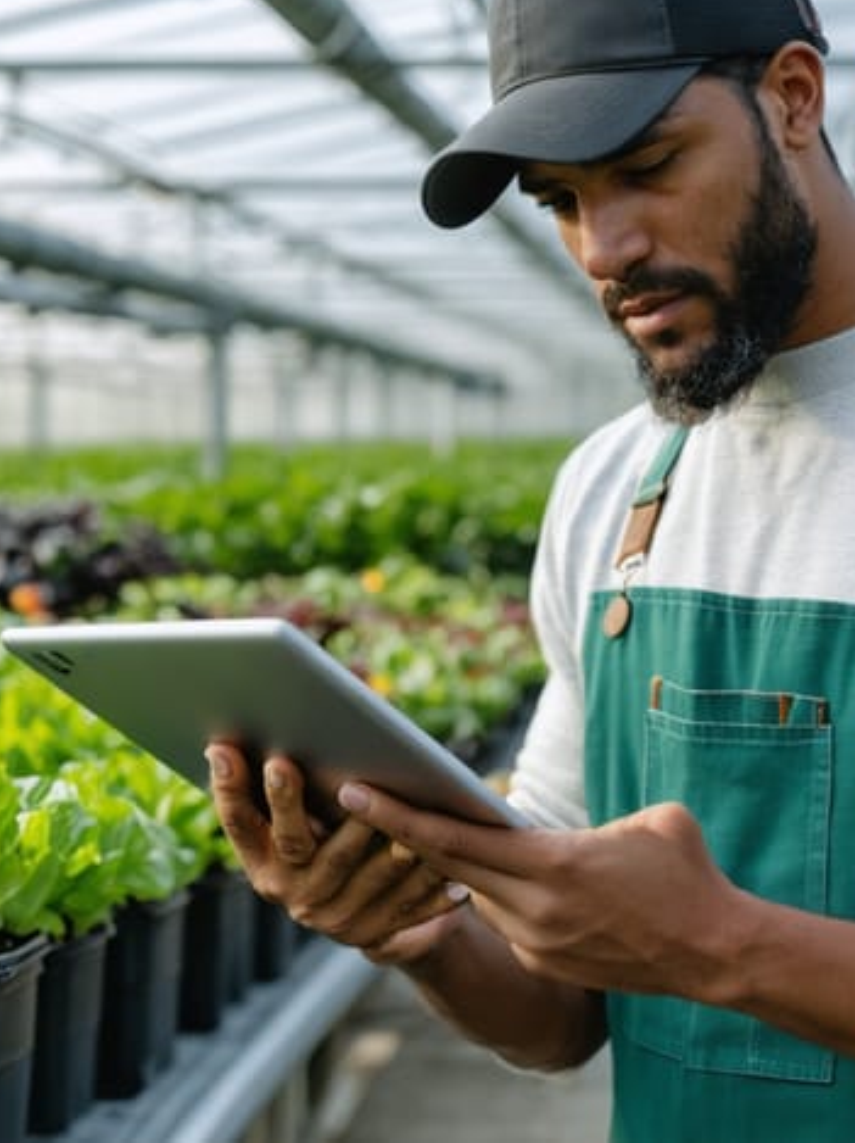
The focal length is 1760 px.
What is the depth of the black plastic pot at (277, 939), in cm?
309.7
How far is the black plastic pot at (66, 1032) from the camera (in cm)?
218.4
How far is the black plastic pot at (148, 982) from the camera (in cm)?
239.8
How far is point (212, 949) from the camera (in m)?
2.750
